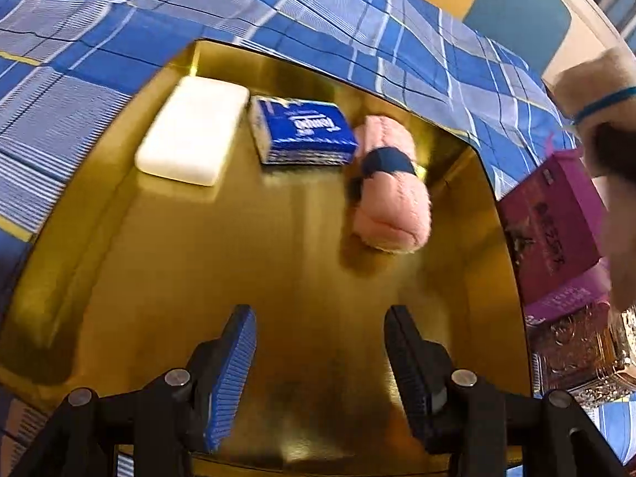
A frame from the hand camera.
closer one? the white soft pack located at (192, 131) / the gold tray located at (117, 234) The gold tray is closer to the camera.
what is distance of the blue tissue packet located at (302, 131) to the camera The camera is 23.3 cm from the blue tissue packet located at (302, 131).
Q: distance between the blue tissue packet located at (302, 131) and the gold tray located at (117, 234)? About 14.1 cm.
